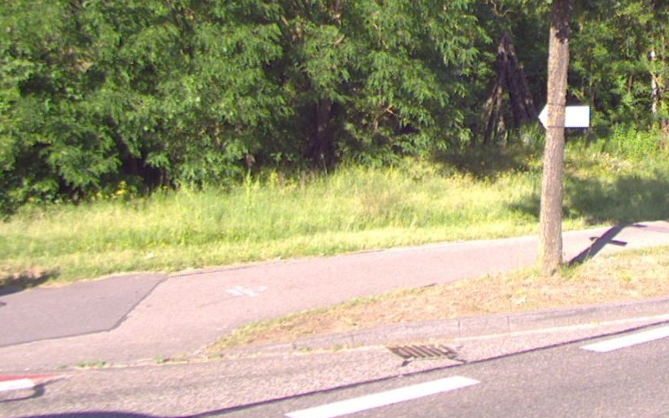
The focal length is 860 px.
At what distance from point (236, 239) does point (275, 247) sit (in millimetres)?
1194

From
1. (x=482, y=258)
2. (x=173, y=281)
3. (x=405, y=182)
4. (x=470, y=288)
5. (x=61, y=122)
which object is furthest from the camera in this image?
(x=405, y=182)

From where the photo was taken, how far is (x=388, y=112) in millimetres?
21668

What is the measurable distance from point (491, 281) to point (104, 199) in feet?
27.1

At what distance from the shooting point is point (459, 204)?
16.3m

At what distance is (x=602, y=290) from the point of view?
8681mm

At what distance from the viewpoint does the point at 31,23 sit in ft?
50.1

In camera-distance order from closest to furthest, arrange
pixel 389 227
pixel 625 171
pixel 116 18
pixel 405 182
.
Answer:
pixel 389 227, pixel 116 18, pixel 405 182, pixel 625 171

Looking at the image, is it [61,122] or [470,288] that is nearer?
[470,288]

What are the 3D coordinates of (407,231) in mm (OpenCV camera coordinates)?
(1124, 313, 12870)

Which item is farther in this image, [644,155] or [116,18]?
[644,155]

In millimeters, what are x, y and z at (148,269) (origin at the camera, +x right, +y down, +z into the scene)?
(-2194, 677, 10523)

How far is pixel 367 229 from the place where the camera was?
43.4 ft

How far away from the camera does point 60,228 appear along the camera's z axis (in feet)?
40.7

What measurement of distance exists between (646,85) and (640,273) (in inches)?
1020

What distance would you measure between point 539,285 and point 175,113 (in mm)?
9269

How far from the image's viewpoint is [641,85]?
33.1 m

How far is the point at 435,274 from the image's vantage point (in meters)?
10.1

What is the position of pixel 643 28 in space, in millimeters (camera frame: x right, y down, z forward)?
(11877, -6663, 31613)

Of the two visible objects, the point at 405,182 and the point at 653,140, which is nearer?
the point at 405,182

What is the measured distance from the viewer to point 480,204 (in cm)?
1620

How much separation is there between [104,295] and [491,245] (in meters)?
5.38

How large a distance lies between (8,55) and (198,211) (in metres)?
5.82
